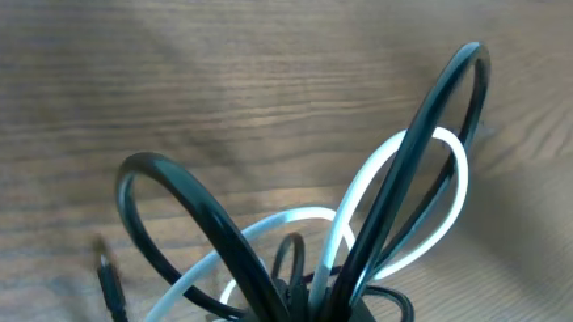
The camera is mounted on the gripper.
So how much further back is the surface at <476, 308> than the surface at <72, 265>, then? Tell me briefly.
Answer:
Close to 131 mm.
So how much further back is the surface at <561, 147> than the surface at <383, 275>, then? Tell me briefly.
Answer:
Close to 163 mm.
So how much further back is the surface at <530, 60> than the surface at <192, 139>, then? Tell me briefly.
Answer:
Close to 211 mm.
